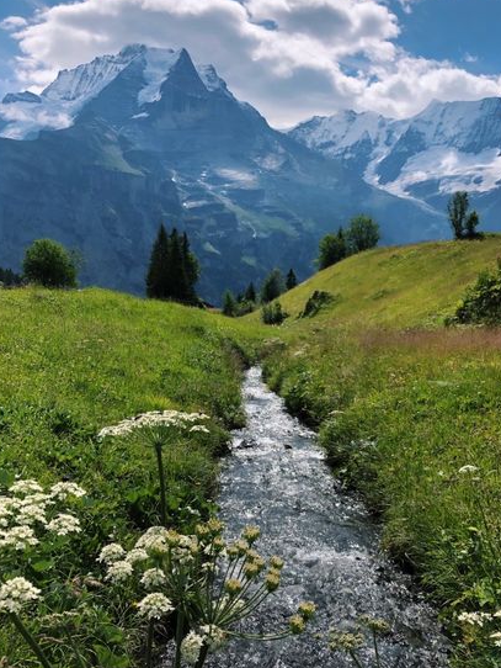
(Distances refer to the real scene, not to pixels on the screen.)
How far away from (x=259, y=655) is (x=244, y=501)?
4.91 metres

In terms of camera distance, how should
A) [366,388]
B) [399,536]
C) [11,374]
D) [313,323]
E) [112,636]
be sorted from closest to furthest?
[112,636] → [399,536] → [11,374] → [366,388] → [313,323]

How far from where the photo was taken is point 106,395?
1488 cm

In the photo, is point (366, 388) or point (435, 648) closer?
point (435, 648)

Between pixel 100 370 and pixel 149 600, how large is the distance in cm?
1424

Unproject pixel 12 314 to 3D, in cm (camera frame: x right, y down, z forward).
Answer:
(-1001, -79, 2158)

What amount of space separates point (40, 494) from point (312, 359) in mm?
23256

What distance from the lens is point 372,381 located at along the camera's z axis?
18510 mm

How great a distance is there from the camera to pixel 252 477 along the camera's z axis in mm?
13391

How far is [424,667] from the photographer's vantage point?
22.5 ft

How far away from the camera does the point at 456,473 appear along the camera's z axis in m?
10.2

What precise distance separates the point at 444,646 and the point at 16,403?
32.6 feet

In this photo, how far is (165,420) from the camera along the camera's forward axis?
15.2 ft

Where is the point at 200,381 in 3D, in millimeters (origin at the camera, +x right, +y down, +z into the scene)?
(-1975, 1868, 19874)

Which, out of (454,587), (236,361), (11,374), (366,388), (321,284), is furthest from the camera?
(321,284)

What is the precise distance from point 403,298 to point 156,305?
23881 mm

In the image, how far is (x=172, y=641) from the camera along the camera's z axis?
745cm

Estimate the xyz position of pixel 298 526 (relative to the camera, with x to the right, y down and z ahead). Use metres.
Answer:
(1.03, 4.16, 10.80)

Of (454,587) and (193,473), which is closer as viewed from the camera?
(454,587)

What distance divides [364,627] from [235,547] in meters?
5.20

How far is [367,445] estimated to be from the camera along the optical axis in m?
13.5

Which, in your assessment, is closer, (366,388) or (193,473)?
(193,473)

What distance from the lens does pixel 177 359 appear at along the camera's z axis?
21697mm
